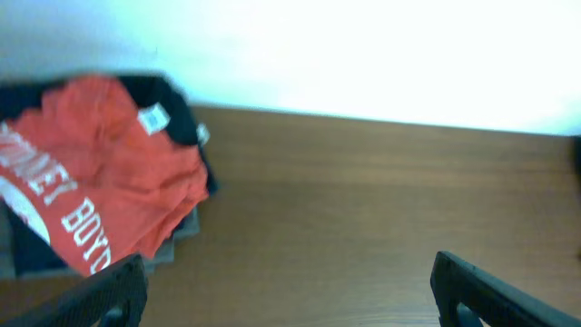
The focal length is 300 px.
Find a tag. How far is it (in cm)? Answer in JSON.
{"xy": [152, 116], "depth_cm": 45.9}
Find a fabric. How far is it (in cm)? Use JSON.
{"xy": [102, 189], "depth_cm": 39.9}
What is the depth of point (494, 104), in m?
0.614
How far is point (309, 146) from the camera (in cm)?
59.0
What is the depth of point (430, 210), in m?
0.591
